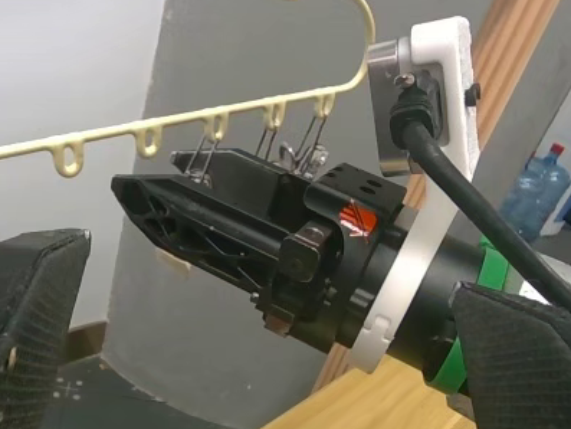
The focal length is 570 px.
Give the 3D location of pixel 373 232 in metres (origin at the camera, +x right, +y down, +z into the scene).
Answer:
(0.027, 0.006, 0.179)

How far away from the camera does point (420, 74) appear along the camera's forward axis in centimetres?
16.2

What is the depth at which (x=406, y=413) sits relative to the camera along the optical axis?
56.9 cm

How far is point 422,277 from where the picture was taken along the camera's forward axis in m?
0.173

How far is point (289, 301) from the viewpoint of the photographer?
0.182 m

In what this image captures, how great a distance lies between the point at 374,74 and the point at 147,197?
81 mm

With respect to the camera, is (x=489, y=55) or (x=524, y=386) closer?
(x=524, y=386)

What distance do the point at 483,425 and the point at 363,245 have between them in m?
0.085

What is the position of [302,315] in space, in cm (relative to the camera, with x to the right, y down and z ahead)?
(0.5, 3.3, 18.4)

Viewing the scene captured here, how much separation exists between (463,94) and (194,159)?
9.2 cm

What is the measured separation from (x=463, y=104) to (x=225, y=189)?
0.280 ft

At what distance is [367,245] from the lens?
7.01 inches

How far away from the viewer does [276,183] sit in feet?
0.666

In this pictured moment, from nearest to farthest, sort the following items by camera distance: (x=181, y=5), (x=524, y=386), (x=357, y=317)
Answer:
(x=524, y=386) → (x=357, y=317) → (x=181, y=5)

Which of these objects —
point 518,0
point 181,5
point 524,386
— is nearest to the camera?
point 524,386

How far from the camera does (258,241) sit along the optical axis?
17.8cm

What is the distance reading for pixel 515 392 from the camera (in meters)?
0.089

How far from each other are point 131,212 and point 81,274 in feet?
0.298

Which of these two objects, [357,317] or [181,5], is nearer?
[357,317]

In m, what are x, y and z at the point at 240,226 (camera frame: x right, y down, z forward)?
(-0.015, 0.004, 0.180)

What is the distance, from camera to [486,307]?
0.335 ft

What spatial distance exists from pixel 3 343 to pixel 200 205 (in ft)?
0.396

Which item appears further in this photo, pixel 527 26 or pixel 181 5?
pixel 181 5
